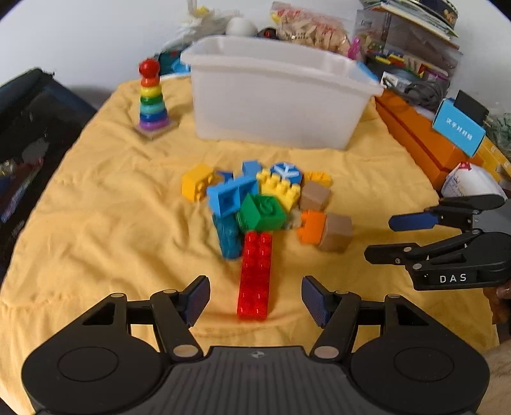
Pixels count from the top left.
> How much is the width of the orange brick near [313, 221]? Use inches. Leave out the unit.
0.8
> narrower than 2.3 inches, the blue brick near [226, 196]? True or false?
true
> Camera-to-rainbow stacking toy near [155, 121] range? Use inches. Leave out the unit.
12.7
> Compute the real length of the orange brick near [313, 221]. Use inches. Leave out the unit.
1.3
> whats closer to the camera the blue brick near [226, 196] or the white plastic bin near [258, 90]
blue brick
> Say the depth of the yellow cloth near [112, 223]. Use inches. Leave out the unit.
8.5
